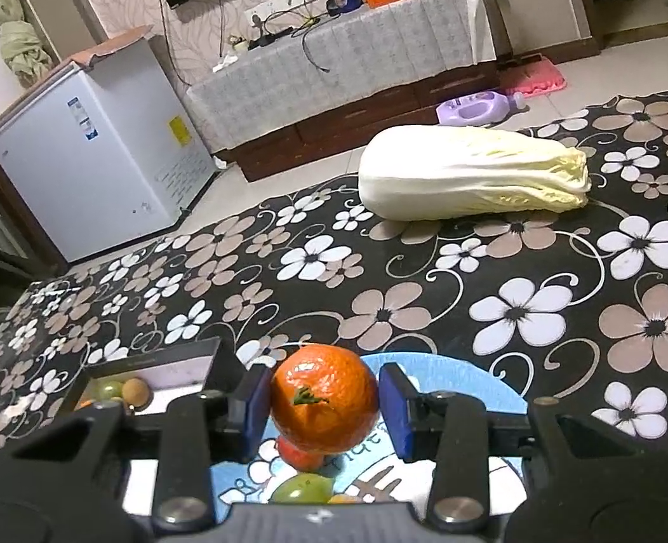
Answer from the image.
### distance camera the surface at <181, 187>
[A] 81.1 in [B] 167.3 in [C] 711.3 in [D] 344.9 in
[A]

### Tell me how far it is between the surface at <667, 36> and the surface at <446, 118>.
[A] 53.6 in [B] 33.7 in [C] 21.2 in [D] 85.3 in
[A]

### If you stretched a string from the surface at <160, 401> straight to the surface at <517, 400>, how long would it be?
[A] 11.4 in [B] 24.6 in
[A]

